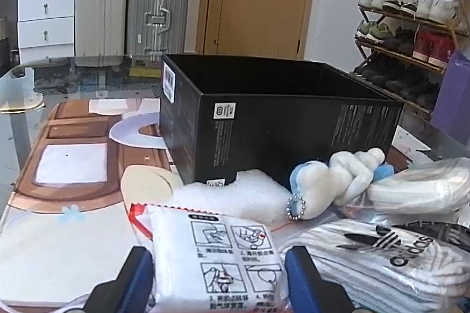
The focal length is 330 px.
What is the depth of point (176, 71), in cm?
23.1
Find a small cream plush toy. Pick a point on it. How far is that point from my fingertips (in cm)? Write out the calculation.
Where the fingertips would meet: pixel (219, 254), depth ≈ 13.1 cm
Small cream plush toy: pixel (319, 183), depth ≈ 20.0 cm
Ahead = object depth - fingertip depth = 20.0 - 13.1 = 6.9 cm
Right of the fingertips ≈ 6.2 cm
Down from the fingertips ≈ -2.6 cm
Distance = √(ahead² + right² + down²) = √(6.9² + 6.2² + (-2.6)²) = 9.6 cm
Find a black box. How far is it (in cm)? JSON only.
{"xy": [229, 113], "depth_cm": 19.5}
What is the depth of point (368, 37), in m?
1.630
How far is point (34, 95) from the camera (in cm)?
37.9
